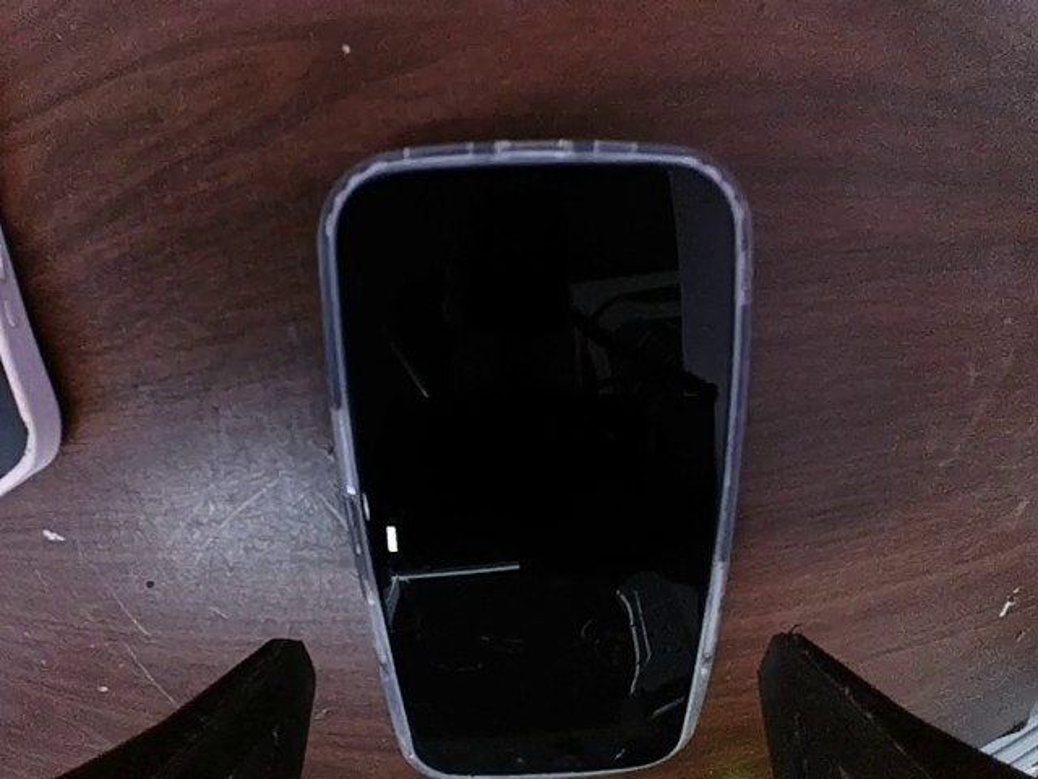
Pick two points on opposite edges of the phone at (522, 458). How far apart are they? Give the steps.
Physical size ≈ 7.8 cm
Endpoints: (339, 462), (738, 454)
Size in pixels = √((738 − 339)² + (462 − 454)²) = 399 px
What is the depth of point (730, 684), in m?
0.130
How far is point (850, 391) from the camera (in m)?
0.108
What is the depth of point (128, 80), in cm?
8.5
